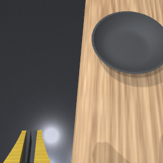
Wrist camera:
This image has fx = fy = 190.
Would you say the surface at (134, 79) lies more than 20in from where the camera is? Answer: Nope
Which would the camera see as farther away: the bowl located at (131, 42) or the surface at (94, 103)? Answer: bowl located at (131, 42)
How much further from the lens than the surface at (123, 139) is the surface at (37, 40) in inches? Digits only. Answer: 32.4
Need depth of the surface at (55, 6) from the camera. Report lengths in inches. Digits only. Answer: 46.5
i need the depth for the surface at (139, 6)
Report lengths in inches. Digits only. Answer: 13.4
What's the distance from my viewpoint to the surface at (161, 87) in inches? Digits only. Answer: 11.0
